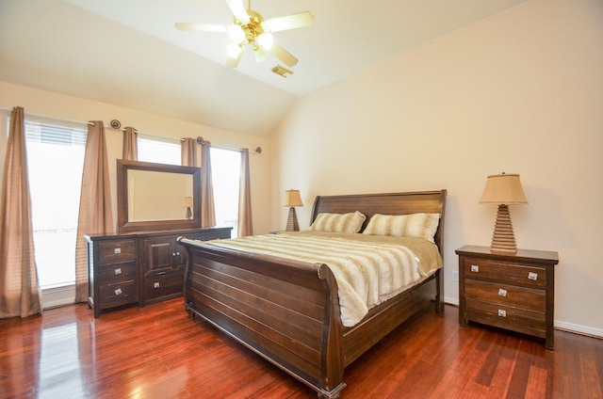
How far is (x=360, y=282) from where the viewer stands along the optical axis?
5.89 ft

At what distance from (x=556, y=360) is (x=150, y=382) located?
2.96 m

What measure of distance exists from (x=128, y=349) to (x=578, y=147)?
437 centimetres

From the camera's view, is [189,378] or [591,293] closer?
[189,378]

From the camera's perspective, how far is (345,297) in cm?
164

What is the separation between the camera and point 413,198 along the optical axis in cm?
344

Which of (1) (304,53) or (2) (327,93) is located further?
(2) (327,93)

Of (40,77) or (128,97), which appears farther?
(128,97)

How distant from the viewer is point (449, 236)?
10.6 feet

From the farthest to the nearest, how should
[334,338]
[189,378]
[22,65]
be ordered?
[22,65] > [189,378] > [334,338]

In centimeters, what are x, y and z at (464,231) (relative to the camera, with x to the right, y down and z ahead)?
(189, 38, 312)

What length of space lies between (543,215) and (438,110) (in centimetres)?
158

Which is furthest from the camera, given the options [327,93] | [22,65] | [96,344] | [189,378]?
[327,93]

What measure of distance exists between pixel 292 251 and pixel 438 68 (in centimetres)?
291

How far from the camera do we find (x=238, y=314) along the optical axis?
2.24 meters

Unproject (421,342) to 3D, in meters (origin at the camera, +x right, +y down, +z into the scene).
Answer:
(1.04, 1.24, 2.33)

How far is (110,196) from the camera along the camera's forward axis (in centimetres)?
350

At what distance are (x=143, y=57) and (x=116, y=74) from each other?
1.32ft

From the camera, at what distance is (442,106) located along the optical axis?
3.29m

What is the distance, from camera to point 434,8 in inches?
111

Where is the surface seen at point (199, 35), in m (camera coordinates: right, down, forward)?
(-1.22, -1.96, 3.19)

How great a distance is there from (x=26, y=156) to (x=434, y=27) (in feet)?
15.9

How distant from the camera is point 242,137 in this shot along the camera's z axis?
204 inches
